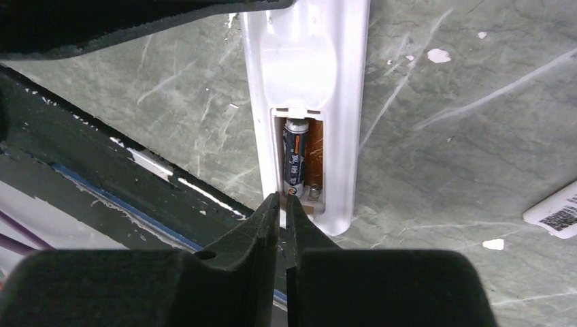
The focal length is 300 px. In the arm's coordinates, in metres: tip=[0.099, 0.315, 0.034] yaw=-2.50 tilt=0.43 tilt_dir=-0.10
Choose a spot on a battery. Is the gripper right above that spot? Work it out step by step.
Battery: pixel (295, 131)
Spot straight below the gripper: (297, 173)
Offset right in the image ≈ 0.007 m
Offset up in the image ≈ 0.040 m
Image right, in the arm's axes = (cos(yaw), sin(yaw)) = (cos(-2.50), sin(-2.50)) = (-0.801, -0.598)
Image up, in the arm's axes = (-sin(yaw), cos(yaw)) = (0.598, -0.801)
Move = offset right × image right + offset up × image up = 0.007 × (-0.801, -0.598) + 0.040 × (0.598, -0.801) = (0.018, -0.036) m
Goal = tip + move = (0.099, 0.315) + (0.018, -0.036) = (0.117, 0.279) m
Length of the move = √(0.018² + (-0.036)²) = 0.040 m
Lined up (within 0.02 m)? 0.040 ≥ 0.02, so no
